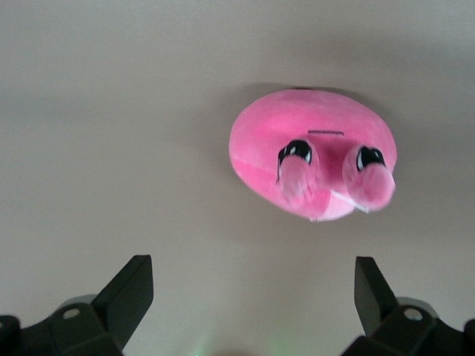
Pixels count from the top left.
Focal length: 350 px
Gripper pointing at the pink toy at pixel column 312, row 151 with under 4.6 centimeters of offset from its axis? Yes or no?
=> no
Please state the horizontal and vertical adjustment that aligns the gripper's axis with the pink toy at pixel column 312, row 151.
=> To line the gripper up with the pink toy at pixel column 312, row 151 in its own frame, it should move 4.3 centimeters to the right and 4.6 centimeters up.
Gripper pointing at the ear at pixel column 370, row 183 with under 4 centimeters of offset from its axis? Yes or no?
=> no
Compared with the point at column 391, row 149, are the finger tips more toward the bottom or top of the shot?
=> The finger tips are nearer the bottom of the shot than the point at column 391, row 149.
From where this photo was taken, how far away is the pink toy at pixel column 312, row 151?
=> Measured from the camera, the pink toy at pixel column 312, row 151 is 30.3 centimeters away.
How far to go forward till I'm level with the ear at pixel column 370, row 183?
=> To be level with the ear at pixel column 370, row 183, the gripper must still advance 12.3 centimeters.
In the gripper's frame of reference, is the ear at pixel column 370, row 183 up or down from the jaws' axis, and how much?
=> The up/down move of the end effector in its own frame that lines it up with the ear at pixel column 370, row 183 is 2.1 centimeters up.
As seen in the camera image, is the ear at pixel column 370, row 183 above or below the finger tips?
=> In the camera image, the ear at pixel column 370, row 183 is above the finger tips.
